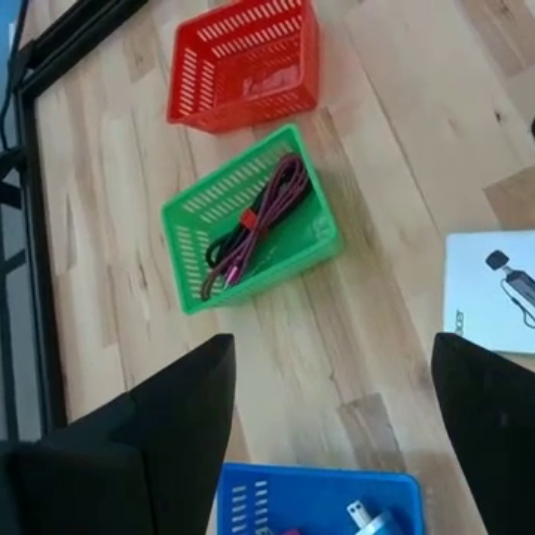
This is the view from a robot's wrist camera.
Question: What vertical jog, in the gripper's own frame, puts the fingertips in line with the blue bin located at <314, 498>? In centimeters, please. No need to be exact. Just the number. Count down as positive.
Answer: 24

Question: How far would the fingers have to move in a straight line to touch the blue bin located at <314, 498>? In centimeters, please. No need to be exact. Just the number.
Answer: 31

